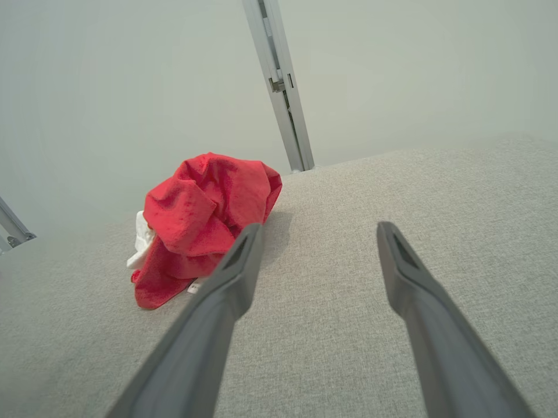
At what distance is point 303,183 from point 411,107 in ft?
1.549

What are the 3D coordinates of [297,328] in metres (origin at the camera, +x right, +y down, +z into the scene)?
(0.016, 0.098, 0.234)

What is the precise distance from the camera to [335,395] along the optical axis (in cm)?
18.8

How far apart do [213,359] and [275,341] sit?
0.179m

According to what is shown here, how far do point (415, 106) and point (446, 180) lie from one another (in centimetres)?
47.0

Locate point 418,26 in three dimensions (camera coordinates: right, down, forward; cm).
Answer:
(33.0, -43.5, 63.8)

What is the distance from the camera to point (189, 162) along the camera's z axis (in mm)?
249

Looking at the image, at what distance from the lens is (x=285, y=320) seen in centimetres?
24.3

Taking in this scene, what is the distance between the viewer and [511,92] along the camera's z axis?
0.673 meters

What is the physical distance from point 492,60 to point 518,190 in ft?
1.829

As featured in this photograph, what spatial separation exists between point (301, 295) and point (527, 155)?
37.1 cm

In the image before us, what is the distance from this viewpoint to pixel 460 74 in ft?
2.208

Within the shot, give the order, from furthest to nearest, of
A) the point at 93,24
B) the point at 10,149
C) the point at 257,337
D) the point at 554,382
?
the point at 10,149 > the point at 93,24 > the point at 257,337 > the point at 554,382

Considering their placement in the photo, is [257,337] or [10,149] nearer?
[257,337]

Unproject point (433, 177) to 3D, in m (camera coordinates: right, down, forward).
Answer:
(0.207, -0.041, 0.363)

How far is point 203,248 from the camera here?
253 millimetres

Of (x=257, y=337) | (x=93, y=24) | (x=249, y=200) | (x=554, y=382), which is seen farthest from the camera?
(x=93, y=24)

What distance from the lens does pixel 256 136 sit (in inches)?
32.68

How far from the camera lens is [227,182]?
26.6 centimetres

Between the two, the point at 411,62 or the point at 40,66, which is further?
the point at 40,66

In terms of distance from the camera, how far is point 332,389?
19.1cm

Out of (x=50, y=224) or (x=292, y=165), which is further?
(x=50, y=224)

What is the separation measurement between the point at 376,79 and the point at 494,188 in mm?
505
